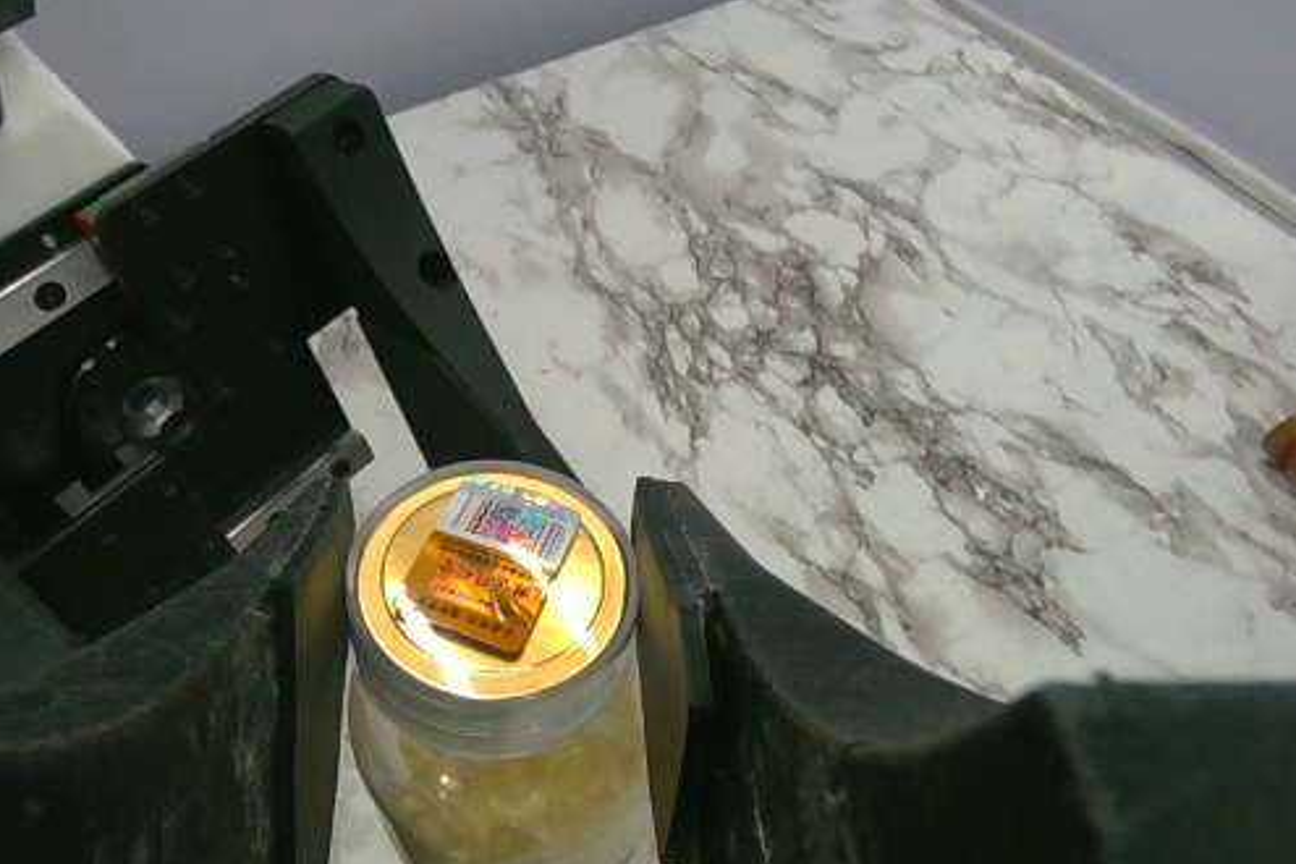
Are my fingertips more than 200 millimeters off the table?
Yes
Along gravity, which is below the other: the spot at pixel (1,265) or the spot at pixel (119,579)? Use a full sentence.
Of the spot at pixel (1,265) and the spot at pixel (119,579), the spot at pixel (119,579) is lower.
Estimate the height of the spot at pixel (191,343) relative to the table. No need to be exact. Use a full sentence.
Measured up from the table, the spot at pixel (191,343) is at 296 millimeters.
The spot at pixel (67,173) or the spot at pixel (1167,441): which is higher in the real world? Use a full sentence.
The one that's higher is the spot at pixel (67,173).
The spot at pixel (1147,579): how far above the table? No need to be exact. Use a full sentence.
The spot at pixel (1147,579) is 0 millimeters above the table.
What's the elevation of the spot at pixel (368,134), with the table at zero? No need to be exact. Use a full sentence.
Relative to the table, the height of the spot at pixel (368,134) is 318 millimeters.
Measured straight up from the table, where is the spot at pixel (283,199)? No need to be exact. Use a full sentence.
Measured up from the table, the spot at pixel (283,199) is at 308 millimeters.
